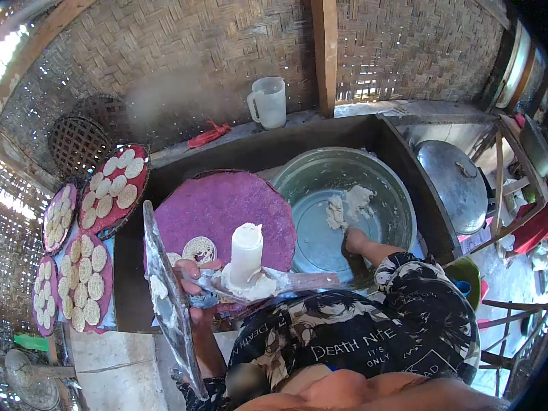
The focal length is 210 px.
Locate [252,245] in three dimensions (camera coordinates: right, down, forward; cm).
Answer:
(-2.1, 3.9, 20.2)

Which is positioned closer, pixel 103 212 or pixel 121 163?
pixel 103 212

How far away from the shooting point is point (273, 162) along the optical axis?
2.620ft

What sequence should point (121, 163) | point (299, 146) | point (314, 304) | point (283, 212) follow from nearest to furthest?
point (314, 304)
point (283, 212)
point (121, 163)
point (299, 146)

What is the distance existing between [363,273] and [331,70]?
0.626 m

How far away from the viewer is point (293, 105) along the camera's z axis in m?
0.776

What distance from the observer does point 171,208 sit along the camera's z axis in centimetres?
52.3

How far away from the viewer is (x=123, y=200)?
511 millimetres

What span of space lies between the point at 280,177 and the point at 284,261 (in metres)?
0.254

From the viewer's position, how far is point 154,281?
0.676ft

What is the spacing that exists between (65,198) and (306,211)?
1017 mm

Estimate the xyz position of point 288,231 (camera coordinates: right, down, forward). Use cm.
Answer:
(3.2, 5.7, 45.1)

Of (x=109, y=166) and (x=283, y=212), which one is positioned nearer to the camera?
(x=283, y=212)

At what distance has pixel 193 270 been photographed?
24.4 cm

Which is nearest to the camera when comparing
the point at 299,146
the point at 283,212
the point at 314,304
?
the point at 314,304

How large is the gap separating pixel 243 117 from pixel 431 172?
76.9cm

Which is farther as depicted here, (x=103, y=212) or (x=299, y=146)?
(x=299, y=146)

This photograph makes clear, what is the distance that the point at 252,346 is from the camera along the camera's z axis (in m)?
0.283

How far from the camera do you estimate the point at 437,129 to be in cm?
82.6

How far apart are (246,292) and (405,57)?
1.005 meters

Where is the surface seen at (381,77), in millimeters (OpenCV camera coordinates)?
(473, -546, 693)

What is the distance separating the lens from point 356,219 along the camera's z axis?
0.668 metres

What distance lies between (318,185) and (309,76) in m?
0.405
